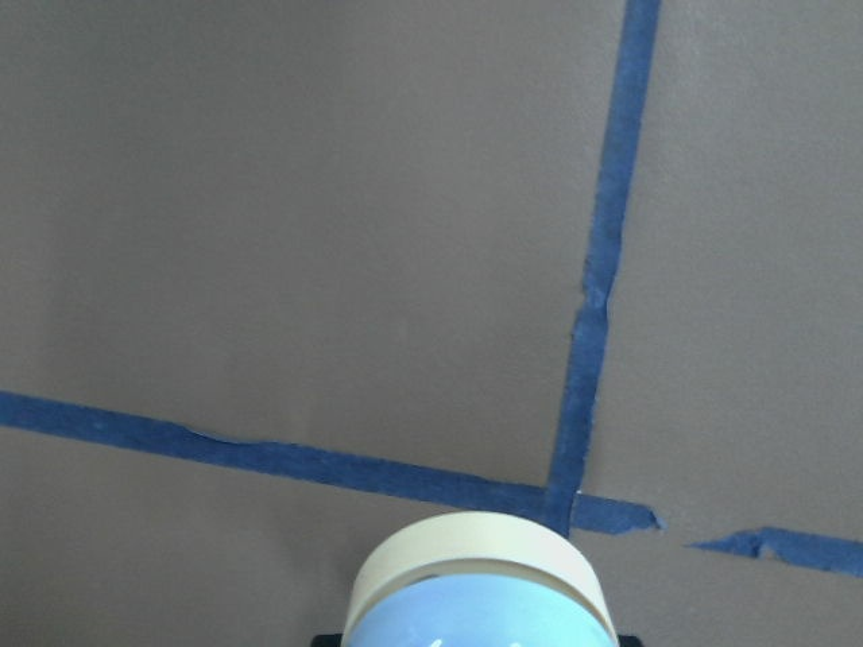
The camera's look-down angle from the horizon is 89°.
